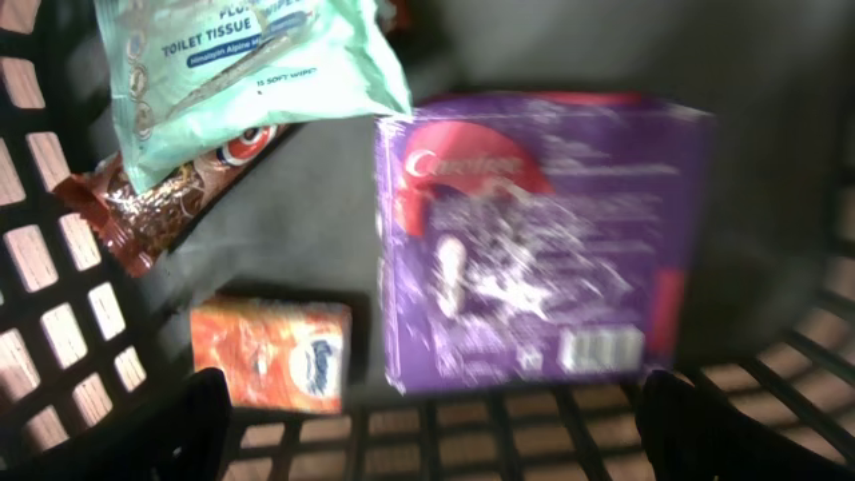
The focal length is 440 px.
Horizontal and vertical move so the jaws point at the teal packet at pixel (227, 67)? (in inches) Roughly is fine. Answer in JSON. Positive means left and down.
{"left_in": 3, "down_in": -2}

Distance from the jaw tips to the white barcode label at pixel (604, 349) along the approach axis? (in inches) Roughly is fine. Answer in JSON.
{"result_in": 3}

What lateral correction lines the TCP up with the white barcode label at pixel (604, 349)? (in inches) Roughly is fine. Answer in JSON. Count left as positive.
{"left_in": -3}

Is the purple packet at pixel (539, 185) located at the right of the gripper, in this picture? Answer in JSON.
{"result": true}

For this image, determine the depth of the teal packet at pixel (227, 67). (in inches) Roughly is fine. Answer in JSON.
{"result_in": 6}

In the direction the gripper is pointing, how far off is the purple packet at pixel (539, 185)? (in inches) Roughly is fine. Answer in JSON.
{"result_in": 3}

